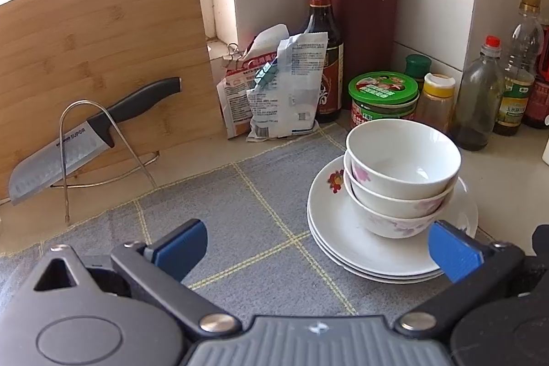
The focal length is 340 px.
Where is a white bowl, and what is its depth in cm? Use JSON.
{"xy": [404, 159], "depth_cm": 34.2}
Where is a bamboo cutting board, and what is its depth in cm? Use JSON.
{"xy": [97, 36], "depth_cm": 34.2}
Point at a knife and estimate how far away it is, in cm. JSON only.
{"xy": [89, 139], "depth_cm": 35.0}
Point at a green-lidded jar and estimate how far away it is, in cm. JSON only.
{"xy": [384, 93], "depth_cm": 46.7}
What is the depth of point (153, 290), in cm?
7.1
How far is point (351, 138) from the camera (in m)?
0.317
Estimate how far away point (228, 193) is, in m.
0.415
